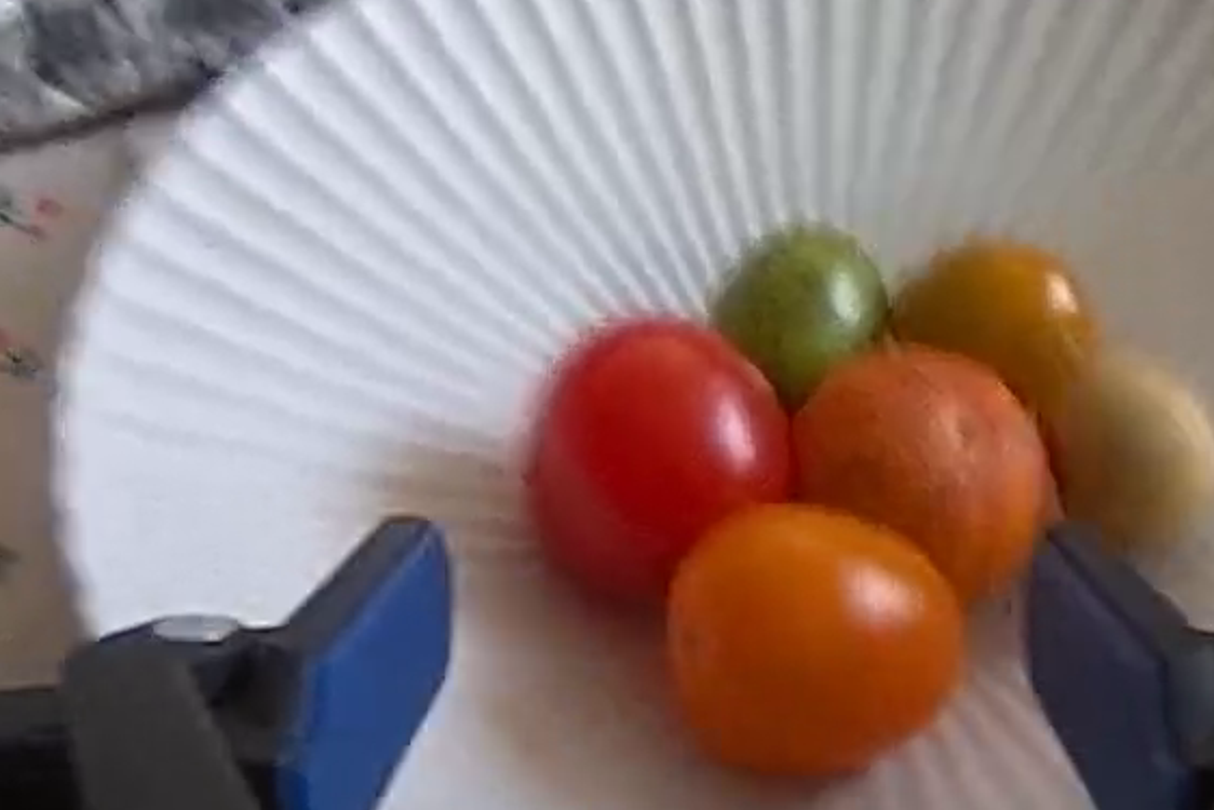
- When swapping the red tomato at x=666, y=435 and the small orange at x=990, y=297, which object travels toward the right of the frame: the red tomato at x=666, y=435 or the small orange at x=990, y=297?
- The red tomato.
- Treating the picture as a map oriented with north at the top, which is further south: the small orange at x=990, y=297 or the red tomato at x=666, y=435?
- The red tomato.
